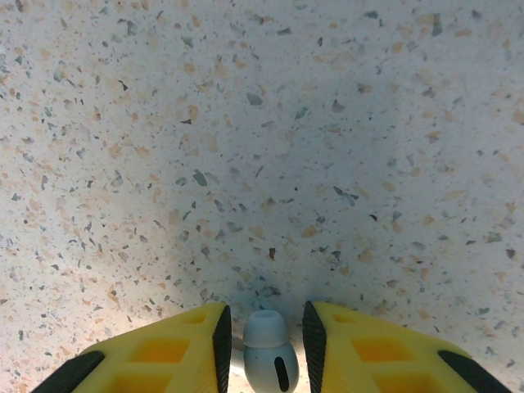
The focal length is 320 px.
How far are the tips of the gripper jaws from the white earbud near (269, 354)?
Approximately 11 millimeters.

